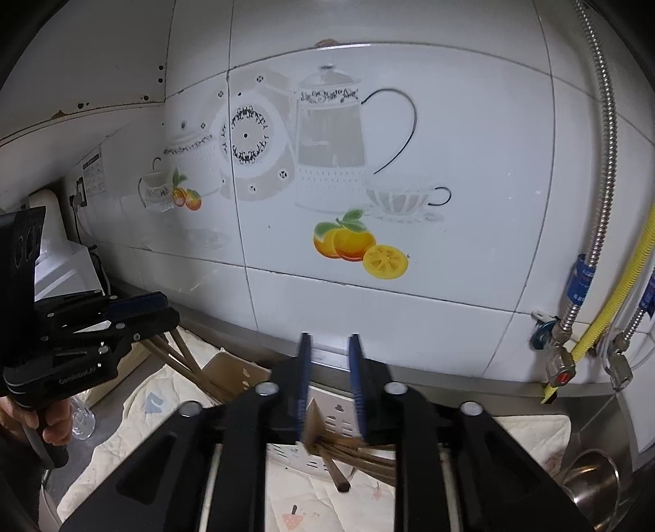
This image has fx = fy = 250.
The distance between the lens and the spot at pixel (359, 191) is 221 mm.
Out of the holder at (336, 413) and the spot at pixel (507, 276), closest to the camera is the spot at pixel (507, 276).
Seen from the camera, the spot at pixel (175, 105) lies at a depth of 231 mm.
The picture puts the spot at pixel (359, 293) at a depth of 274 mm.
Out of the spot at pixel (288, 270) and the spot at pixel (364, 71), the one further from the camera is the spot at pixel (288, 270).
Measured from the camera, the spot at pixel (147, 413) is 310 mm away.
Measured in 3D, the distance from the holder at (336, 413) to the spot at pixel (175, 105) is 437 mm.
